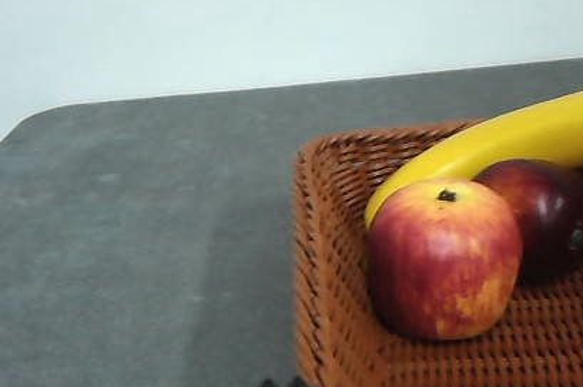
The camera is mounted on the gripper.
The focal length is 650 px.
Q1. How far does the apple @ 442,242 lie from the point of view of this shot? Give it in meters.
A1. Approximately 0.275 m.

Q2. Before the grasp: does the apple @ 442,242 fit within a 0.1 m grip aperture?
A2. Yes.

